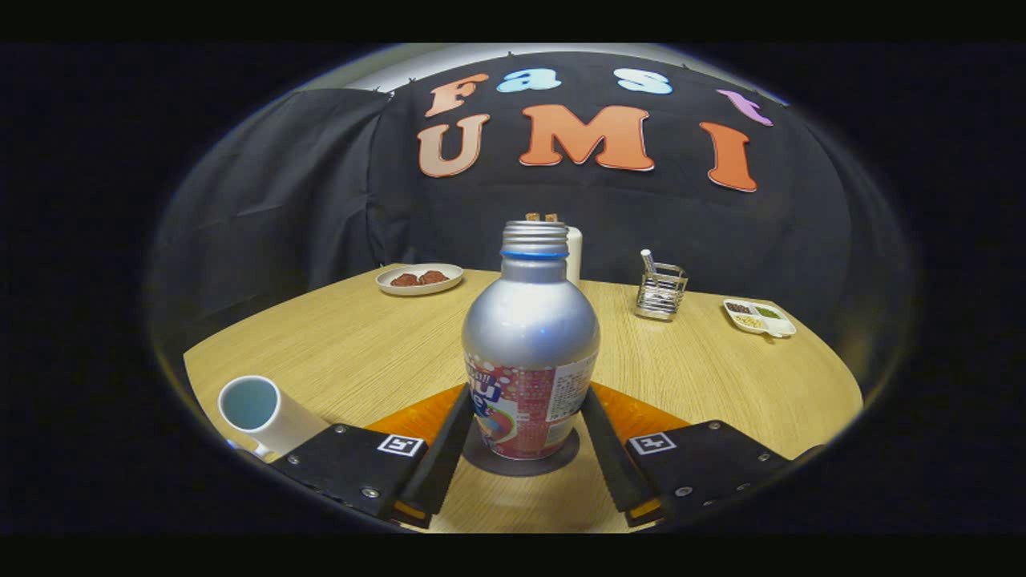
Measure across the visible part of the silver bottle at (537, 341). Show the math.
Real size ≈ 6.2 cm
Edges: (462, 341), (599, 341)
Apparent size = 599 - 462 = 137 px
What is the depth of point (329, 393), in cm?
20.6
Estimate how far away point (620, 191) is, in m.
0.593
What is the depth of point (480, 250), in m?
0.809
